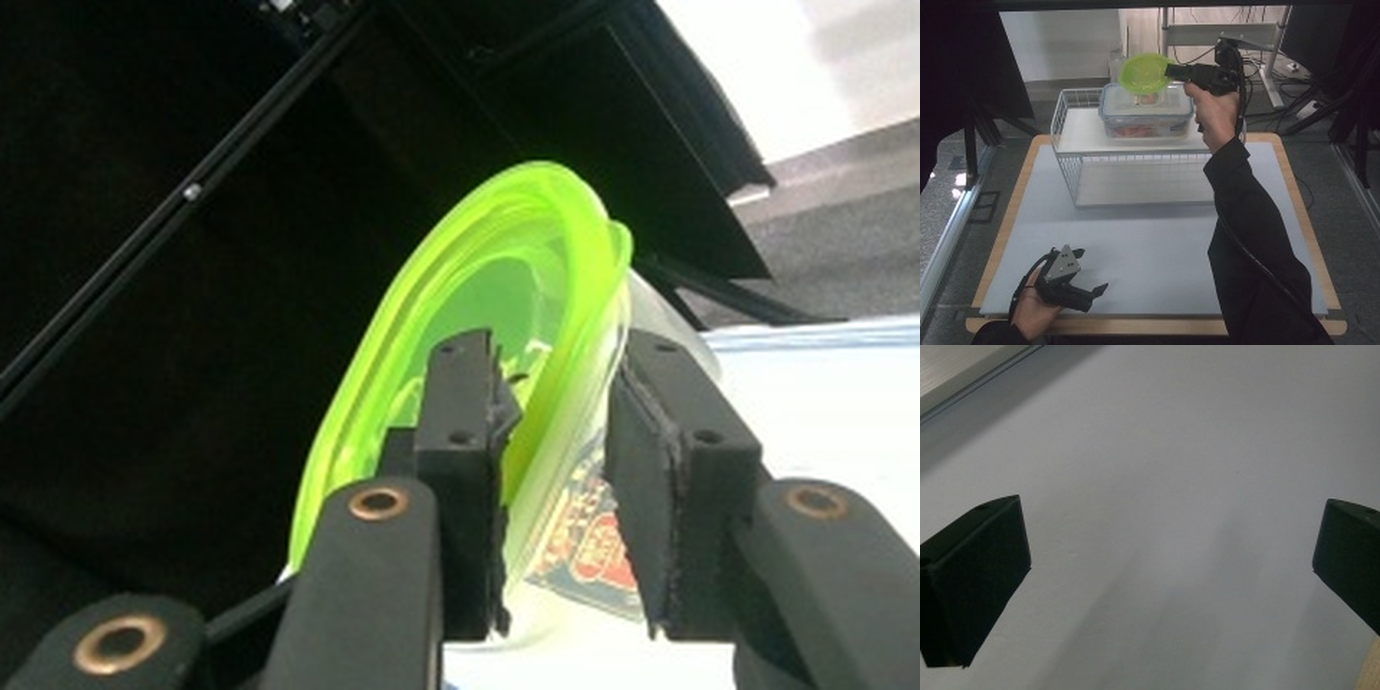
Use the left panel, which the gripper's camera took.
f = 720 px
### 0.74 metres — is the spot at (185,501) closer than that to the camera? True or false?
false

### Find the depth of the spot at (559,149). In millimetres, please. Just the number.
1461

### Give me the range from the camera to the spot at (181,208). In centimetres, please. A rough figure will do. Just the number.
112

